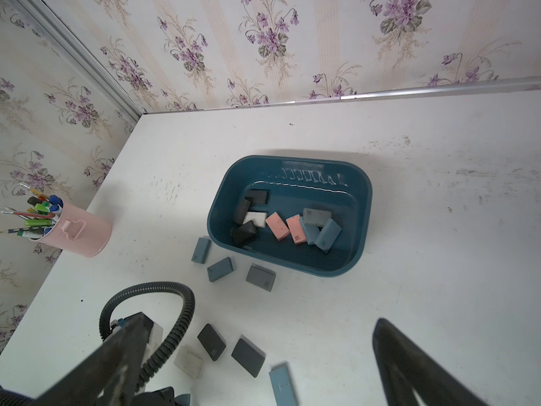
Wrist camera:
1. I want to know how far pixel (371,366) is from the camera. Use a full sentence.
Pixel (371,366) appears at a camera distance of 0.292 metres.
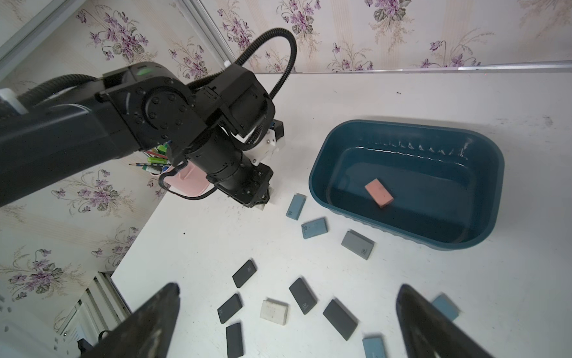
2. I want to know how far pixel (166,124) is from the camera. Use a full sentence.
Pixel (166,124) appears at a camera distance of 0.207 metres.
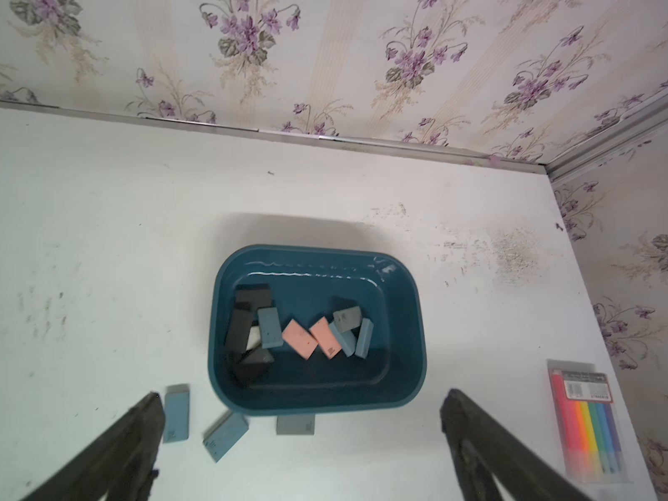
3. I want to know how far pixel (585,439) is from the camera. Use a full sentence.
Pixel (585,439) appears at a camera distance of 0.448 metres.
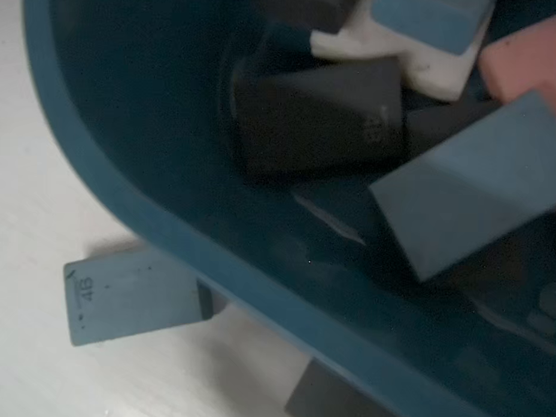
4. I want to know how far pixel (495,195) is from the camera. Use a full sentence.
Pixel (495,195) appears at a camera distance of 0.093 metres.
